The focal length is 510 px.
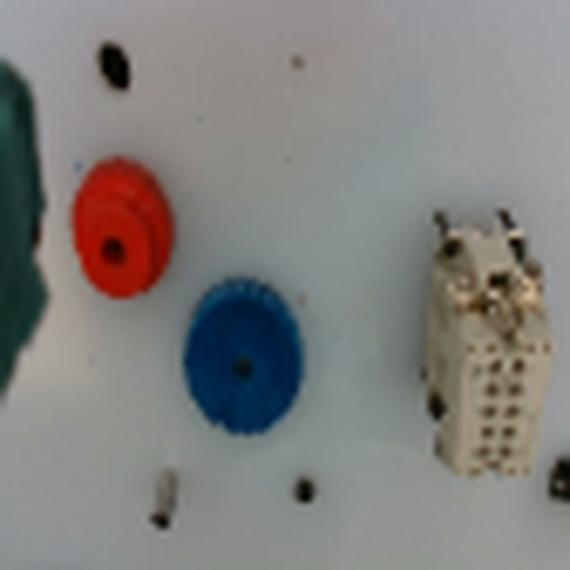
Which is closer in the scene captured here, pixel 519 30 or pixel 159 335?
pixel 519 30

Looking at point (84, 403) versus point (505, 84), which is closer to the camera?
point (505, 84)

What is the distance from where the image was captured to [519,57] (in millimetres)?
249

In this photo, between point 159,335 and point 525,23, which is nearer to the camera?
point 525,23

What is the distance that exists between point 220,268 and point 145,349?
0.081m

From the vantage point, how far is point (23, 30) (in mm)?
275

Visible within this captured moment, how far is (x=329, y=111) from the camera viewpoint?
277mm

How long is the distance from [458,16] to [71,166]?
0.803ft

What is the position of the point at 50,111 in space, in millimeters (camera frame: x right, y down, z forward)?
(-148, -110, 289)

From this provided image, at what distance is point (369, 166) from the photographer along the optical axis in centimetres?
28.5

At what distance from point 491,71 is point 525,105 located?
0.089ft

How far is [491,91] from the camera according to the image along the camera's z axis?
0.257 metres

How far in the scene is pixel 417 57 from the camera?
25.8cm

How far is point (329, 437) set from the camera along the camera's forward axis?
344 mm

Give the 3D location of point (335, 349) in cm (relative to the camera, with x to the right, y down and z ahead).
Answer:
(3.1, 4.0, 32.3)

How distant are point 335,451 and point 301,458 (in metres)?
0.025

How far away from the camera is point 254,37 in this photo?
26.6cm
